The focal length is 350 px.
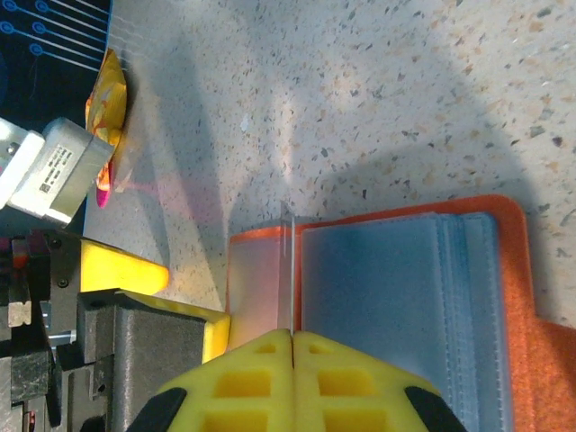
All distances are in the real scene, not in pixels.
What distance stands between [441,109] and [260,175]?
9.8 centimetres

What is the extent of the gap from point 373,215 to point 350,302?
3.2cm

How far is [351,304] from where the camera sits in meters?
0.12

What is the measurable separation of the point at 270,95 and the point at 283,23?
0.04m

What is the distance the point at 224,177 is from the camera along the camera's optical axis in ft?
0.70

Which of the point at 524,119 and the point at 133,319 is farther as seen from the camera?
the point at 133,319

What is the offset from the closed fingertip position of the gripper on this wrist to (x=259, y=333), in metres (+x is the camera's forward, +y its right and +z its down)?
(0.062, -0.014, 0.015)

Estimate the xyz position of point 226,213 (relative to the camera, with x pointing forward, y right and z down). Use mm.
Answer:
(209, -37, -3)

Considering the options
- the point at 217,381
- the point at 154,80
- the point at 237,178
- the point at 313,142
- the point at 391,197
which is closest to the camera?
the point at 217,381

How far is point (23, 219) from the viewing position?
550 millimetres

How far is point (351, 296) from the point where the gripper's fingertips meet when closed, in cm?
3.2

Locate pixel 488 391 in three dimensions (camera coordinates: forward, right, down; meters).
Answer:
(0.087, 0.050, 0.043)

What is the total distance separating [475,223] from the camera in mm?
94

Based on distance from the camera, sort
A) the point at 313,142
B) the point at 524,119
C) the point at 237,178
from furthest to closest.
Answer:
the point at 237,178 → the point at 313,142 → the point at 524,119

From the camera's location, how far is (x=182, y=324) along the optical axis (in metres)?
0.14

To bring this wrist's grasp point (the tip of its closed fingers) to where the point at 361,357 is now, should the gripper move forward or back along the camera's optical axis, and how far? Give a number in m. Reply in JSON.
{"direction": "back", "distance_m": 0.019}

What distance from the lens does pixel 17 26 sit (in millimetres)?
553

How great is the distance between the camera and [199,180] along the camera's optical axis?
0.797ft

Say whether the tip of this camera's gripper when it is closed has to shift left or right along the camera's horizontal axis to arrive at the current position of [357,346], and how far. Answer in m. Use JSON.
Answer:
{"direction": "right", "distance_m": 0.020}

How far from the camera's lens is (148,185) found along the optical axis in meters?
0.33

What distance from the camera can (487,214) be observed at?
92 mm

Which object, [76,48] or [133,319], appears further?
[76,48]

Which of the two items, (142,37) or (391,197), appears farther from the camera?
(142,37)

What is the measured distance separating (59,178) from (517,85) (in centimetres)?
16.6

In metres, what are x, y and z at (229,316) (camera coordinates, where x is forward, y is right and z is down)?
(0.176, -0.030, 0.048)

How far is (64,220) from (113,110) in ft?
0.96

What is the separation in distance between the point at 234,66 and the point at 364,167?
13.4cm
